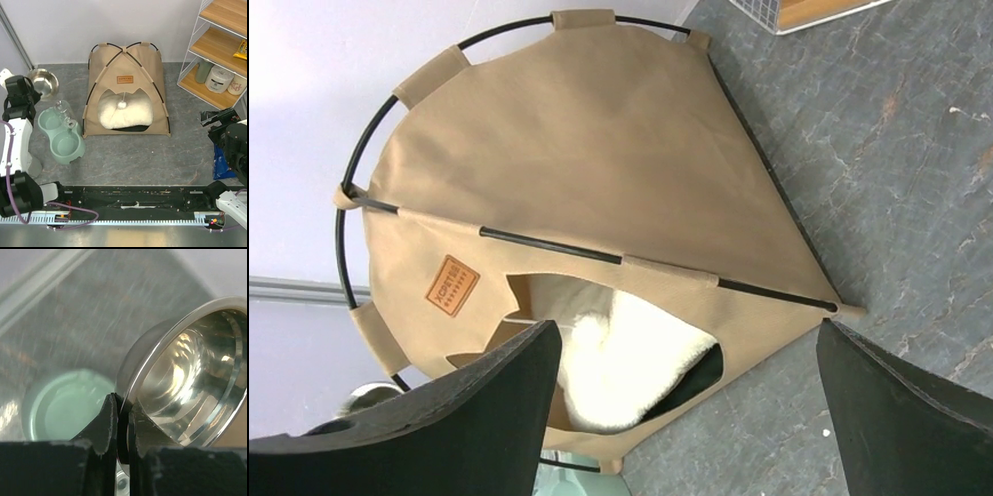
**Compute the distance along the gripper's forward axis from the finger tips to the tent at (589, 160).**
279 mm.

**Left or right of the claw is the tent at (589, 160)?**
Left.

